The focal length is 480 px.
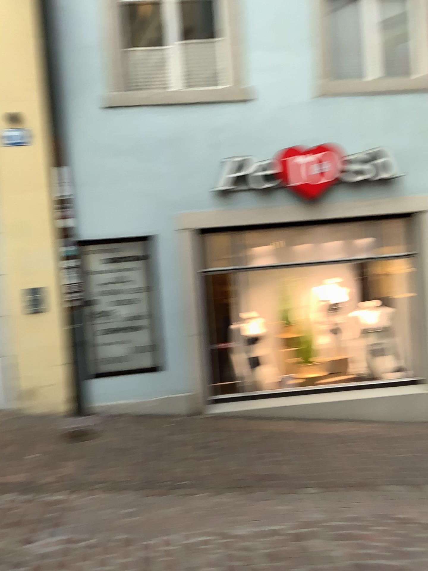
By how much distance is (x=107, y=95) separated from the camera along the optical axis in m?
4.57

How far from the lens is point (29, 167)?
4.41m

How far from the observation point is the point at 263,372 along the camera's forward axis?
16.1 ft

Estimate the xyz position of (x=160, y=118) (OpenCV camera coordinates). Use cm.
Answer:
(-51, -156, 462)

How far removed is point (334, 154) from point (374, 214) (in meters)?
0.71

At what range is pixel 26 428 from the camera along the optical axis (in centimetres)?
409

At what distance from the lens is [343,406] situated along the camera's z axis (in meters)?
4.83

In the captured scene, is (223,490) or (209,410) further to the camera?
(209,410)

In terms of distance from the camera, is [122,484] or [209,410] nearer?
[122,484]

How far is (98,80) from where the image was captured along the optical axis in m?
4.55

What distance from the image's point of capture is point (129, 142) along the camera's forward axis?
4602 millimetres

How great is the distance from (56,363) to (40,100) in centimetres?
247

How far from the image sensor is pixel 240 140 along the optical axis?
15.2ft

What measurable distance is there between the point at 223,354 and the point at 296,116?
2.46 meters

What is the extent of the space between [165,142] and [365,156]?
6.38 feet

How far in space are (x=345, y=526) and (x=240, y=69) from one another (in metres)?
3.99

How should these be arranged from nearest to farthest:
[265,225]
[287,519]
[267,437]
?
[287,519], [267,437], [265,225]

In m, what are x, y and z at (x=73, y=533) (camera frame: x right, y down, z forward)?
(-0.76, 1.38, 2.59)

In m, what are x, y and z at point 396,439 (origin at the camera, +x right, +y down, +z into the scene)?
(1.63, 1.42, 4.22)

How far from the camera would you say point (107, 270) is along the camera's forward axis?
4629mm

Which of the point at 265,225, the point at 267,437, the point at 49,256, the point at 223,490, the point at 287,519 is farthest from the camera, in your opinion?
the point at 265,225

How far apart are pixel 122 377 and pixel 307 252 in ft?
7.34

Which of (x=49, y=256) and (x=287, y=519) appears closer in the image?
(x=287, y=519)
